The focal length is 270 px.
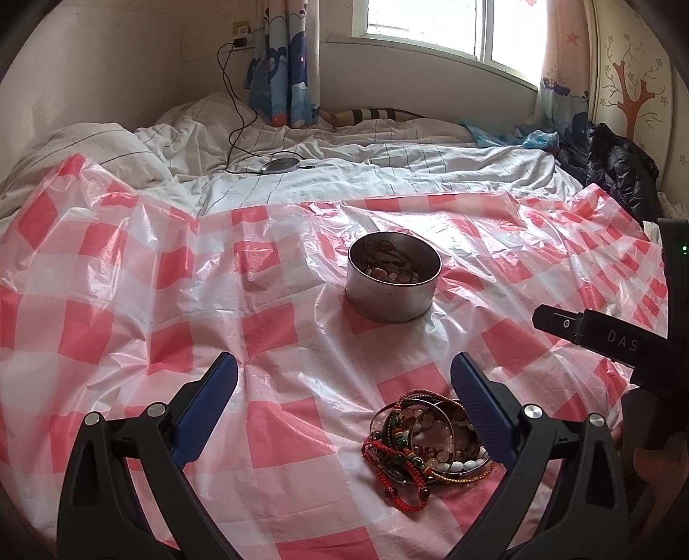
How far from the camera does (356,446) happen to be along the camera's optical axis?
6.32 inches

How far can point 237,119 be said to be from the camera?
2.287 feet

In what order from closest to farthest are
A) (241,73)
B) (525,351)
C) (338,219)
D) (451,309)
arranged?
1. (525,351)
2. (451,309)
3. (338,219)
4. (241,73)

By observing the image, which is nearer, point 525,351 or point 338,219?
point 525,351

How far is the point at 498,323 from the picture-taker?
232 mm

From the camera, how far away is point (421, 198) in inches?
17.69

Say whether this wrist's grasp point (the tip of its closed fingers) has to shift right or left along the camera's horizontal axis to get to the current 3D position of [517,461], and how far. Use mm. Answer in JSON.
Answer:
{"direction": "right", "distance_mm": 44}

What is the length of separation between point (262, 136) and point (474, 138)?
0.822m

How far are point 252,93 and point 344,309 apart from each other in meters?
0.985

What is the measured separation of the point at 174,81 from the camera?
28.06 inches

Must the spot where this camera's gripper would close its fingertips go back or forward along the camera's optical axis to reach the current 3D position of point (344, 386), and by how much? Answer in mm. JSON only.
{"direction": "forward", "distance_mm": 73}

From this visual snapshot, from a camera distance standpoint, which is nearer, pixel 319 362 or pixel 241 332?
pixel 319 362

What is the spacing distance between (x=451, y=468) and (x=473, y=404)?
0.098m

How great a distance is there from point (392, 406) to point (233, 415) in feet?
0.392

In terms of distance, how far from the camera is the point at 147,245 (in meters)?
0.261

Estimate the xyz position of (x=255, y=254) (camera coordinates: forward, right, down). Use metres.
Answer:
(0.313, -0.107, -0.031)

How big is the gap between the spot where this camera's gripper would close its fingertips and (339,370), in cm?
9.3

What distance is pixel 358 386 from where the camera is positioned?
0.670 ft

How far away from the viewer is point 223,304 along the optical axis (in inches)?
10.12

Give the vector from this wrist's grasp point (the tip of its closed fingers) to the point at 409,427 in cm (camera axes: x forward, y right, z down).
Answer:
(3.8, 4.9, 7.2)

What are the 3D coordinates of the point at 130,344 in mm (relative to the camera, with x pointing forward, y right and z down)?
(199, -214, 65)

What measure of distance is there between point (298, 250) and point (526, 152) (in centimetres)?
100.4

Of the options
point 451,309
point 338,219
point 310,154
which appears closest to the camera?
point 451,309

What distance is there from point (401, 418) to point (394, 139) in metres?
0.878

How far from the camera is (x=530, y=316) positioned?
259 mm

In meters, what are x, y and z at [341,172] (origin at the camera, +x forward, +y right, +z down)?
(0.599, -0.002, -0.258)

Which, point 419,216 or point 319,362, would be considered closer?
point 319,362
